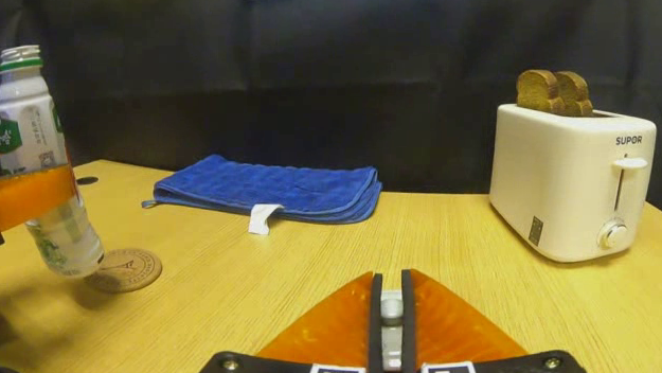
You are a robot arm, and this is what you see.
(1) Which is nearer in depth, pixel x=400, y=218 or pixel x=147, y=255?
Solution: Pixel x=147, y=255
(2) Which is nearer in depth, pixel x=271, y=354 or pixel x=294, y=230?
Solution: Pixel x=271, y=354
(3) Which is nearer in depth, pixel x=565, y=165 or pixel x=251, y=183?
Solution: Pixel x=565, y=165
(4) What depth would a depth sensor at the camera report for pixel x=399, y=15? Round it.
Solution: 43 cm
